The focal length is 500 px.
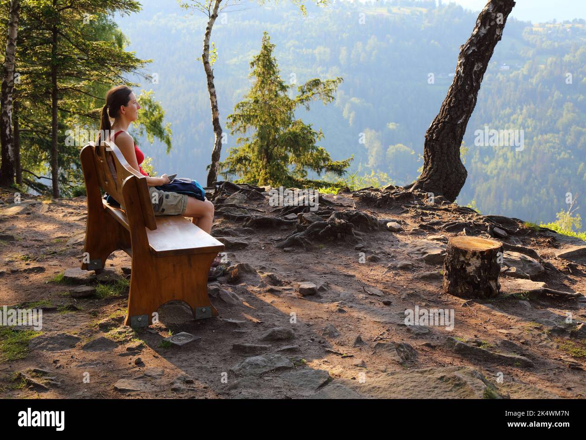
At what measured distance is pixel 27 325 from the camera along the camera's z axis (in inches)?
148

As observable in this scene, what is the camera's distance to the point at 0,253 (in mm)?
5618

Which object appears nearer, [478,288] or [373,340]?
[373,340]

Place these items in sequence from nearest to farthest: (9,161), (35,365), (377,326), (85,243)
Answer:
(35,365), (377,326), (85,243), (9,161)

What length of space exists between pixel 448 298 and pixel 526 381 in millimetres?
1569

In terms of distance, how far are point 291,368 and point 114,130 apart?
8.51 ft

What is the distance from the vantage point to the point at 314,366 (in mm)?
3289

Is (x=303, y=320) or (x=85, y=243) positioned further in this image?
(x=85, y=243)

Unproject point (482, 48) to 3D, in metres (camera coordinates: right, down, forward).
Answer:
(3.38, -3.05, 8.88)

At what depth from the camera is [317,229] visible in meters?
6.43

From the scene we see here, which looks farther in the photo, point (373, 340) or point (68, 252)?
point (68, 252)

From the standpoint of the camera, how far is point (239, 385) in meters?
2.98

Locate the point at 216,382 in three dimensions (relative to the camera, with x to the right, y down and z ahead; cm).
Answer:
(-47, 99, 304)

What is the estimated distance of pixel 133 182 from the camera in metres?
3.60

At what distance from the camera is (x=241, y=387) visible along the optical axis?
2959 millimetres

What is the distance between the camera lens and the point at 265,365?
3217 millimetres

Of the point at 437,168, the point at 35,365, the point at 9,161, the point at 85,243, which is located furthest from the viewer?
the point at 9,161

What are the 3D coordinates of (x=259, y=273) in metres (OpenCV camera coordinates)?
(-0.34, 0.55, 5.18)

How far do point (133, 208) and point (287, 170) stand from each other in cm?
1841

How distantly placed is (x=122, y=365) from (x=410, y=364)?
1906mm

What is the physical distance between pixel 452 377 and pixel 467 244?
2043mm

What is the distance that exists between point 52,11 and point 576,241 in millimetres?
11558

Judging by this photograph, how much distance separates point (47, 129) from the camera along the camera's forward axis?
50.1 feet
